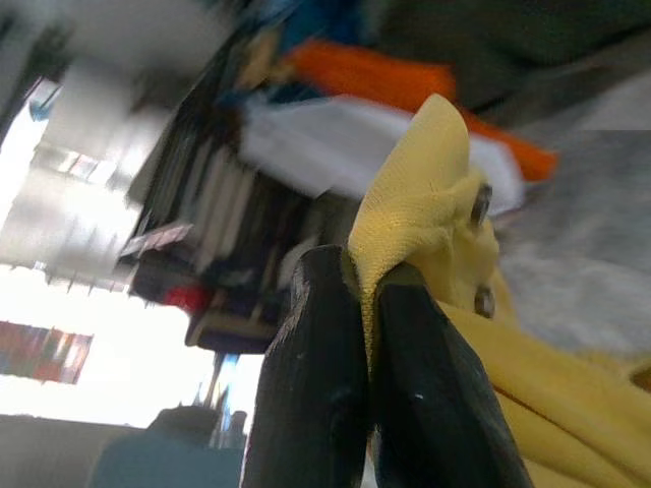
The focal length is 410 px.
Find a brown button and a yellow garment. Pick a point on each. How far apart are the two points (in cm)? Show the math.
Brown button: at (480, 208), depth: about 12.0 cm
Yellow garment: at (580, 421), depth: about 9.1 cm
Offset in the image plane: about 5.1 cm
Depth offset = 12.0 - 9.1 = 2.9 cm
Total distance = sqrt(offset in the image plane^2 + depth offset^2) = sqrt(5.1^2 + 2.9^2) = 5.9 cm
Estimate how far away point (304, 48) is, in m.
0.92
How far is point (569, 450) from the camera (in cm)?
9.0
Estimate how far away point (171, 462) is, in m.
0.96
